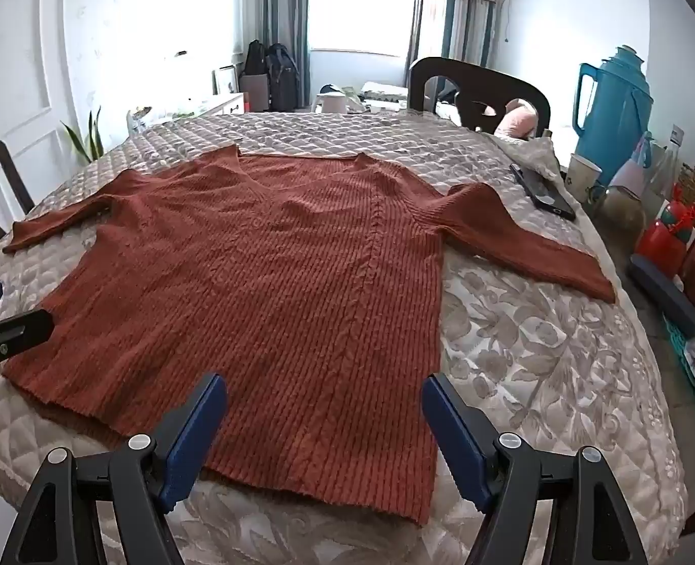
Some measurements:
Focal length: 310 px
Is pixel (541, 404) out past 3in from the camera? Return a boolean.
true
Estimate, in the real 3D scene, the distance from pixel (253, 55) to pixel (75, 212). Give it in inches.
around 158.3in
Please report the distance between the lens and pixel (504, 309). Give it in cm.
around 22.5cm
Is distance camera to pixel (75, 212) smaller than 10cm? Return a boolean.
false
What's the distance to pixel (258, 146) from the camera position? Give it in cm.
around 45.2cm
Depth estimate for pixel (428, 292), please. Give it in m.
around 0.214m
